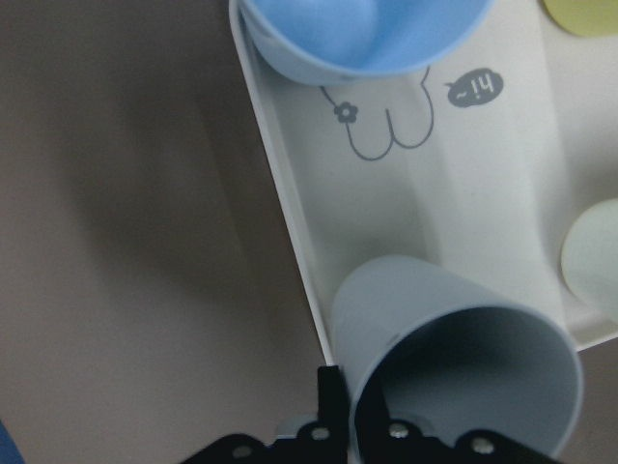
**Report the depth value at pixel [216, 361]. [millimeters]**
210 millimeters

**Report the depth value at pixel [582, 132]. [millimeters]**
221 millimeters

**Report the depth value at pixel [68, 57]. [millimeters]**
180 millimeters

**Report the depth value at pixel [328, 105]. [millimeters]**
201 millimeters

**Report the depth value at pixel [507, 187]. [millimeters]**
219 millimeters

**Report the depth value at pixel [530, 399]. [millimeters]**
171 millimeters

